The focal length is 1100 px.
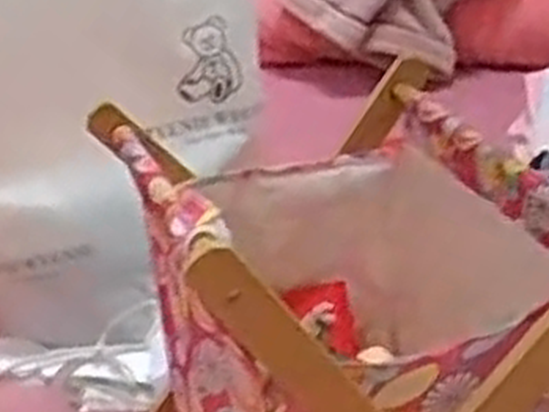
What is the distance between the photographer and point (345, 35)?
1.401m

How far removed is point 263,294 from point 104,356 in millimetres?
413

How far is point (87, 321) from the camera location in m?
0.858

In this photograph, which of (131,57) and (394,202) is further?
(131,57)

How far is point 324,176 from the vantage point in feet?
2.318

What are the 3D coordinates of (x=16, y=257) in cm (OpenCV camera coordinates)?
(-19.5, 3.9, 82.7)

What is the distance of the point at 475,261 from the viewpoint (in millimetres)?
639

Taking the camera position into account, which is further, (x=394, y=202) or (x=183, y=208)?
(x=394, y=202)

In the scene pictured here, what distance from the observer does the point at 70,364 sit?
81.0 cm

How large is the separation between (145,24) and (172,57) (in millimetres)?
35

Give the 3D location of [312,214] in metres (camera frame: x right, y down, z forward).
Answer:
(0.024, 0.006, 0.720)

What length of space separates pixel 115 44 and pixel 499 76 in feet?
2.122

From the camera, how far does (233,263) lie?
429mm

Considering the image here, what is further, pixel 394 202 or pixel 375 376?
pixel 394 202

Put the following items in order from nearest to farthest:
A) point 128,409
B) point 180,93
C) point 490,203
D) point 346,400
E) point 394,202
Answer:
point 346,400 → point 490,203 → point 394,202 → point 128,409 → point 180,93

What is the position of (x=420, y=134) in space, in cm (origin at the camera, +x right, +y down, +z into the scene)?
(8.6, -4.2, 65.7)

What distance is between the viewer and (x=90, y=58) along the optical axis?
844mm

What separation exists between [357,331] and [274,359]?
26.9 cm

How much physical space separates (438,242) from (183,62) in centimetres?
29.3

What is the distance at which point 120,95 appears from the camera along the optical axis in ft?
2.841

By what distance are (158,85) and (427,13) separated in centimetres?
66.3

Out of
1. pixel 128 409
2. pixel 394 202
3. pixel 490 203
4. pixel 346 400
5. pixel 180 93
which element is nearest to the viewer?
pixel 346 400

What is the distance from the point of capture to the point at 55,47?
84.0 cm
